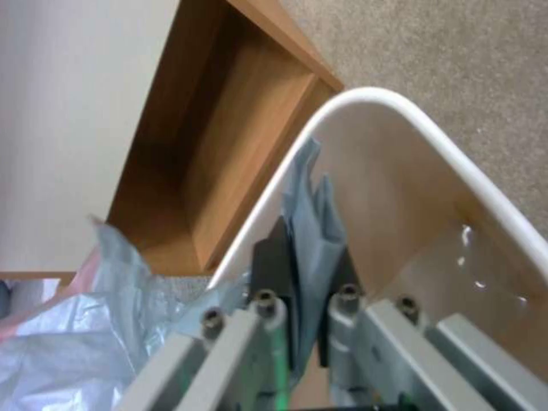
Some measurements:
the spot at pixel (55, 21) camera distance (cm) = 26
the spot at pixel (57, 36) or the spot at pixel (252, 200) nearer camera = spot at pixel (57, 36)
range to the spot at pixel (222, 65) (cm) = 62
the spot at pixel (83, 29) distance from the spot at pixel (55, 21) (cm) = 2
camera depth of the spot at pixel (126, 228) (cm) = 53
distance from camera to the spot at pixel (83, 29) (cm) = 27
